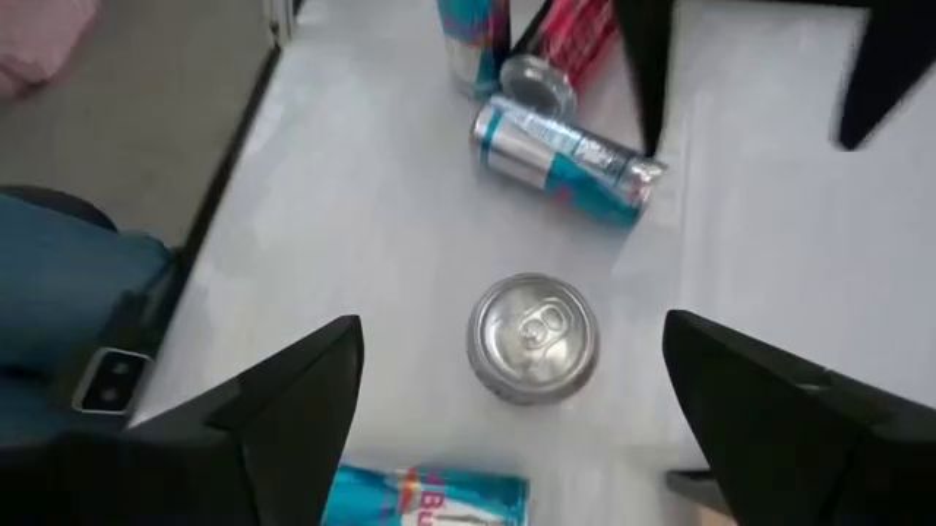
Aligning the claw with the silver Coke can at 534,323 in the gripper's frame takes 2.2 cm to the right and 5.0 cm down.
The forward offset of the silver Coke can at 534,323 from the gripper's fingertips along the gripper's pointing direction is 10.4 cm.
